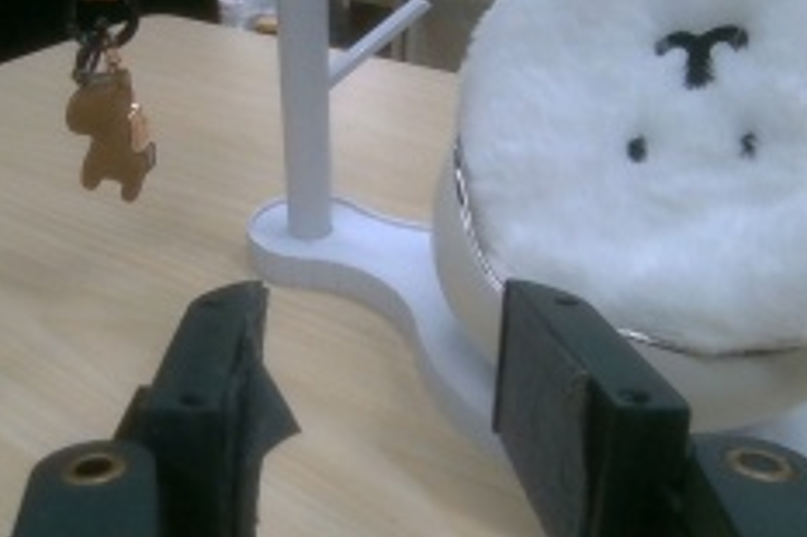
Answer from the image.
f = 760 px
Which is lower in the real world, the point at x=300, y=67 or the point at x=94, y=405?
The point at x=94, y=405
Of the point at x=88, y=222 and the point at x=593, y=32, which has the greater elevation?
The point at x=593, y=32
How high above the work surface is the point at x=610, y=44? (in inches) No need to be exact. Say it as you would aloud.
Five inches
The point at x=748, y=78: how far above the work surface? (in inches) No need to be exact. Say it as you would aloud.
Five inches
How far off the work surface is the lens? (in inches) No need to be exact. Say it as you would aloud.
Eight inches
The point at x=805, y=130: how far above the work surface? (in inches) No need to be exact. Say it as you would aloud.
Five inches
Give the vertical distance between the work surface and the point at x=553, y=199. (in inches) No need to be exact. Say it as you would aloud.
Three inches
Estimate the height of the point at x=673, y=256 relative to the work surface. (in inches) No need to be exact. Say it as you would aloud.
Three inches
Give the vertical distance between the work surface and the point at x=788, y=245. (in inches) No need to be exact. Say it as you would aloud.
Four inches
